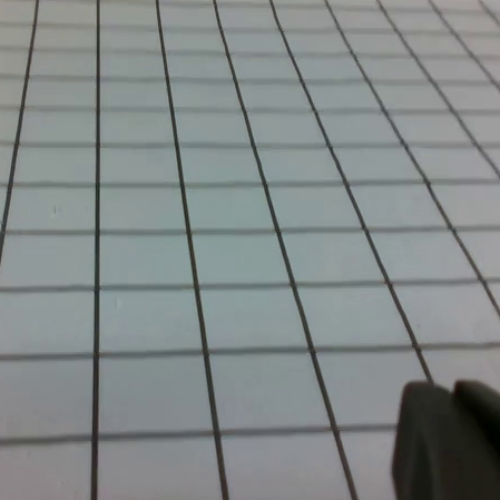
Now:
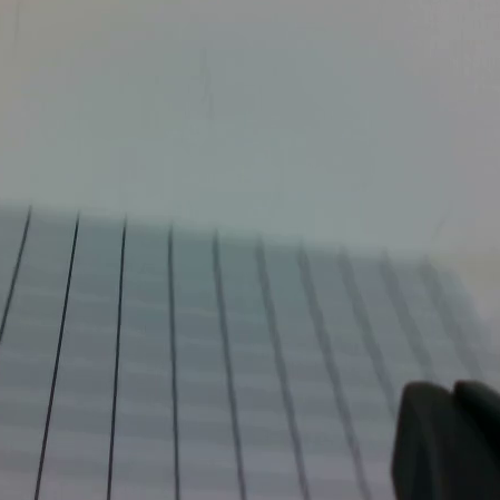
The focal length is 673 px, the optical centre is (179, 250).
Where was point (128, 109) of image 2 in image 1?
out of view
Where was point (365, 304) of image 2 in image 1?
[464, 22]
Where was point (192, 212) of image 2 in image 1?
out of view
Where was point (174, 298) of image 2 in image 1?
[228, 32]
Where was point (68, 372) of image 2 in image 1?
[111, 100]
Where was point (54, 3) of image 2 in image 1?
out of view
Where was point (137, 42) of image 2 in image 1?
out of view
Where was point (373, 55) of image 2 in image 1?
out of view
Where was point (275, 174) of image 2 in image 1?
out of view
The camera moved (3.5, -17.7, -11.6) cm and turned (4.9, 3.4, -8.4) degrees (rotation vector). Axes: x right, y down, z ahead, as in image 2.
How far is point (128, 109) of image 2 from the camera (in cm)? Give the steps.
Match in image 1: out of view, so can't triangulate
Depth by eye ~ 67.2 cm
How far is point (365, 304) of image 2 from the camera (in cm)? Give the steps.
Match in image 1: (464, 22)
Lens distortion: small
Without the rotation = (464, 22) rotated by (-4.9, -3.4, 8.4) degrees = (437, 128)
Parallax in y = 128 - 304 = -176 px
Pixels from centre = 128 - 250 = -122 px
Depth = (focal length * move down - pixels from centre * move ahead) / parallax = (673 * (-17.7) - (-122) * (-11.6)) / (-176) = (-11912.1 - 1415.2) / (-176) = -13327.3 / (-176) = 75.7 cm
